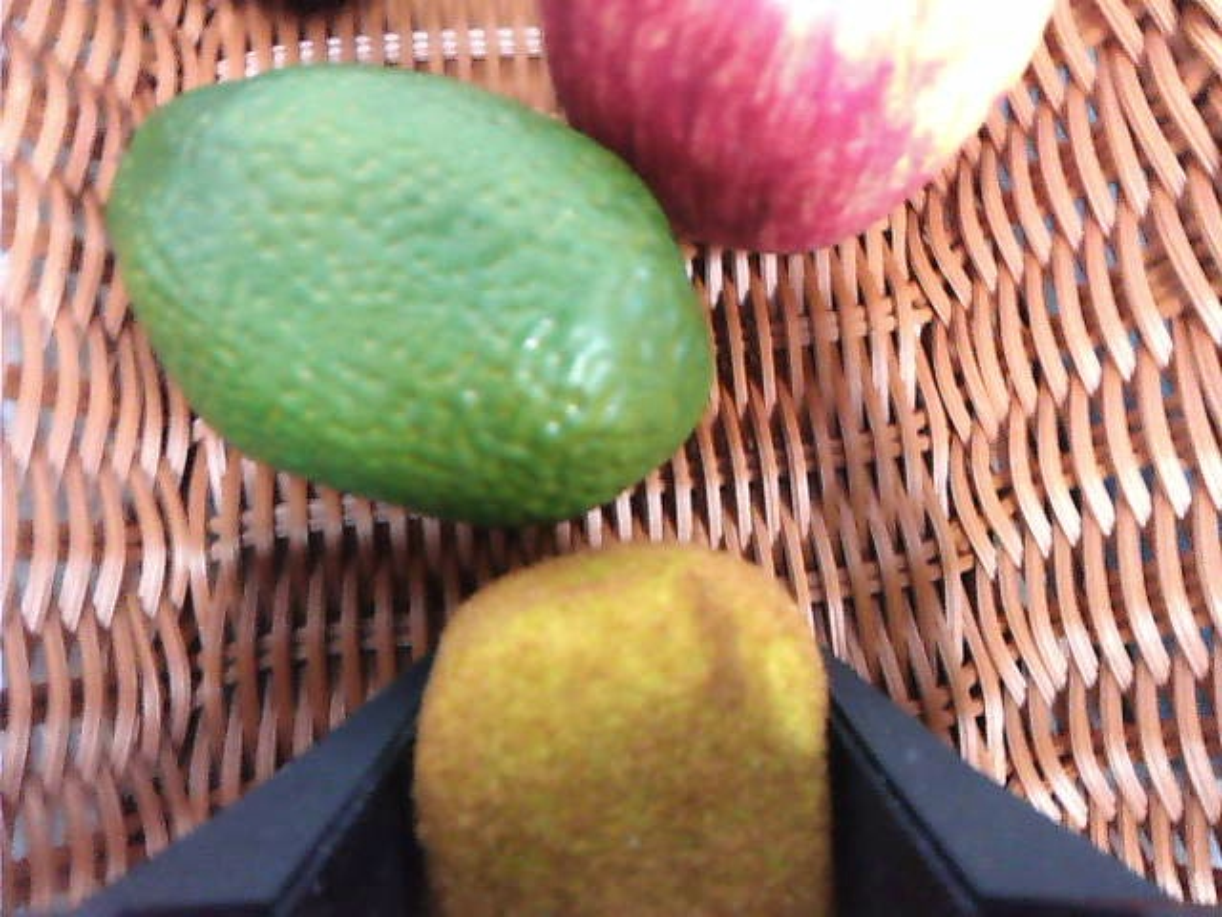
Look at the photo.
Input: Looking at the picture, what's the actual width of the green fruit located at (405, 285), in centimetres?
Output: Close to 5.4 centimetres.
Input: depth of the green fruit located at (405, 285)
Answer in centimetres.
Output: Around 10.3 centimetres.
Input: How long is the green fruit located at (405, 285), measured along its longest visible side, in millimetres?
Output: Looks like 82 millimetres.
